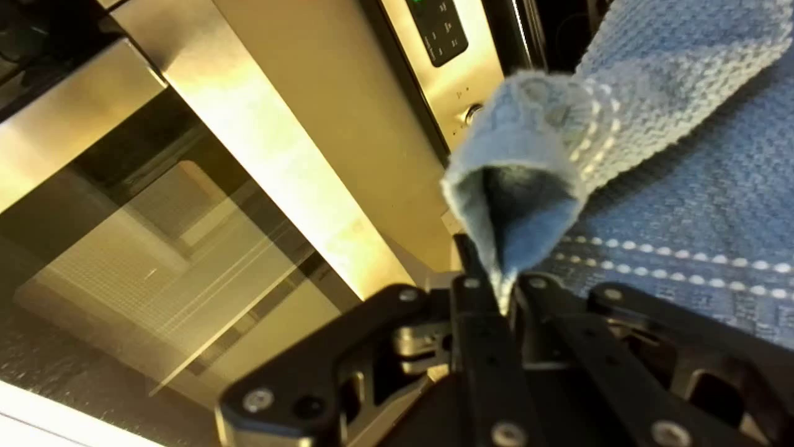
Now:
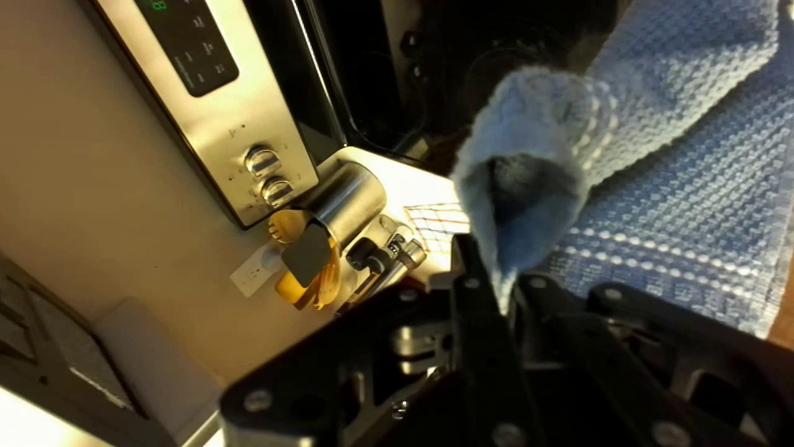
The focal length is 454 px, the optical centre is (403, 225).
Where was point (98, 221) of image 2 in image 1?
[361, 169]
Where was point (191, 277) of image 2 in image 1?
[414, 216]
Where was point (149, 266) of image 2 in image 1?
[389, 205]
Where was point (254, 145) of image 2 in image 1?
[473, 104]
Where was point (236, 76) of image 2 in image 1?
[465, 47]
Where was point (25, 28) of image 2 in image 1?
[331, 28]
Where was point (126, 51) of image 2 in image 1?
[394, 36]
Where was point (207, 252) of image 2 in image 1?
[426, 196]
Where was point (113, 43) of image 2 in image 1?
[384, 31]
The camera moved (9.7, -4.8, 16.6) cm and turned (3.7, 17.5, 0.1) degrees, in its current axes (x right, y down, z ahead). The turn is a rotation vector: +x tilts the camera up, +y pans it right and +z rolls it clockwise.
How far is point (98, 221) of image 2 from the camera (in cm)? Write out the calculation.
Match in image 1: (361, 169)
Lens distortion: small
Without the rotation = (361, 169) rotated by (-3.7, -17.5, -0.1) degrees = (213, 196)
Shift in x = 213 - 98 = 115 px
Pixels from centre = 213 - 403 = -190 px
Depth = (focal length * move right - pixels from centre * move ahead) / shift = (454 * 9.7 - (-190) * 16.6) / 115 = (4403.8 - (-3154)) / 115 = 7557.8 / 115 = 65.7 cm
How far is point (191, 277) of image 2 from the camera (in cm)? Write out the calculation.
Match in image 1: (414, 216)
Lens distortion: small
Without the rotation = (414, 216) rotated by (-3.7, -17.5, -0.1) degrees = (272, 246)
Shift in x = 272 - 191 = 81 px
Pixels from centre = 272 - 403 = -131 px
Depth = (focal length * move right - pixels from centre * move ahead) / shift = (454 * 9.7 - (-131) * 16.6) / 81 = (4403.8 - (-2174.6)) / 81 = 6578.4 / 81 = 81.2 cm
